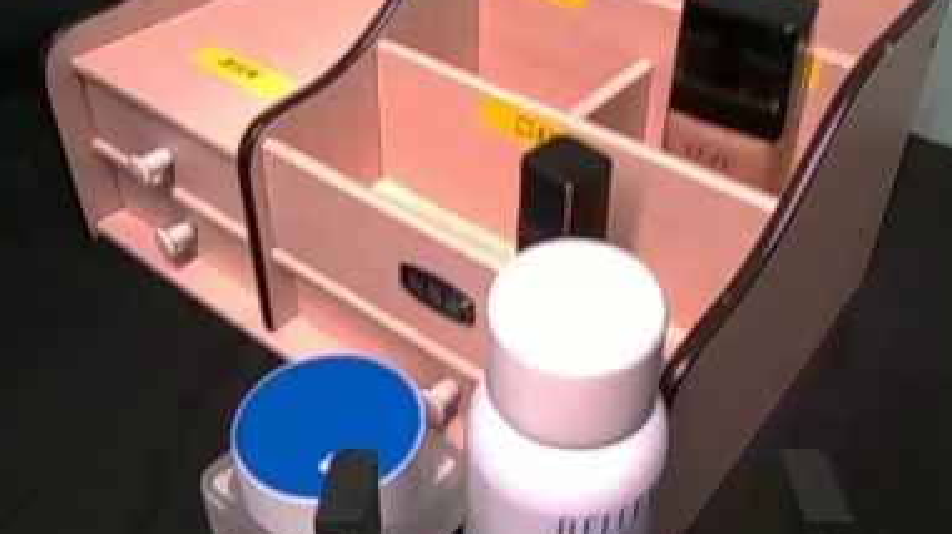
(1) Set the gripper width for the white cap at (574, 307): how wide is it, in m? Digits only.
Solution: 0.032
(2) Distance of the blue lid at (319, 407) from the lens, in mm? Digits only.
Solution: 283
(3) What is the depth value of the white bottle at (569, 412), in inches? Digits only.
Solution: 7.3
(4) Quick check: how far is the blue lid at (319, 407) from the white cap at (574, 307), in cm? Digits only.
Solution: 12.3
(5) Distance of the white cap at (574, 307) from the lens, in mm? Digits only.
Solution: 190
